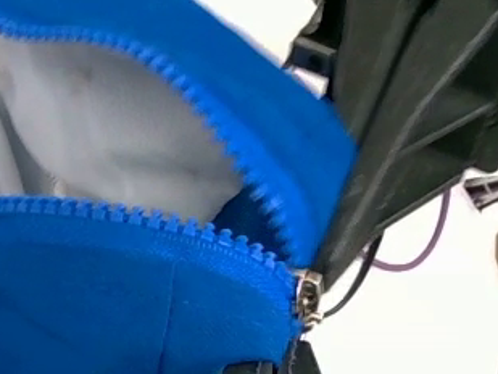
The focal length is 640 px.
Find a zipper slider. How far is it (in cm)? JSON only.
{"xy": [310, 282], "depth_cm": 14.1}
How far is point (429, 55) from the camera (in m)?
0.149
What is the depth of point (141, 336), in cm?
14.3
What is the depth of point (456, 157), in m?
0.196
